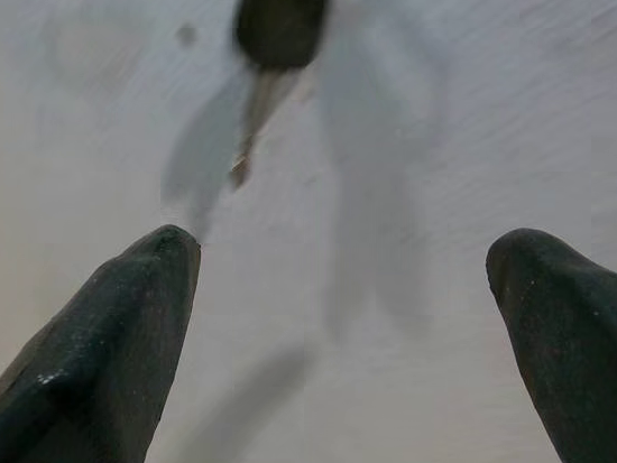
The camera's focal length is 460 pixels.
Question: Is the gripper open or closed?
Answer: The gripper is open, with its two fingers well apart.

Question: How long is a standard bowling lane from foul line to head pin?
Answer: It is 60 feet, or about 18.3 metres, from the foul line to the head pin.

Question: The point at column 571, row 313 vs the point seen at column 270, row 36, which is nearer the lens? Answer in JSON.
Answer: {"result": "point at column 571, row 313"}

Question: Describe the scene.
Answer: A pale, slightly marked surface fills the view, with soft shadows falling across it. Two dark gripper fingers reach in from the lower left and lower right. A blurry object with a dark, thick end and a thin brownish shaft is near the top.

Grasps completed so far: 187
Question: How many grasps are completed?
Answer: 187 grasps have been completed so far.

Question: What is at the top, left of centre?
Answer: It is a blurry object with a thick black end and a thin brownish, metallic-looking shaft, possibly a key or a small tool.

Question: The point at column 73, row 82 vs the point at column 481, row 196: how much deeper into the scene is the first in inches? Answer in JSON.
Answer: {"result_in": 3}

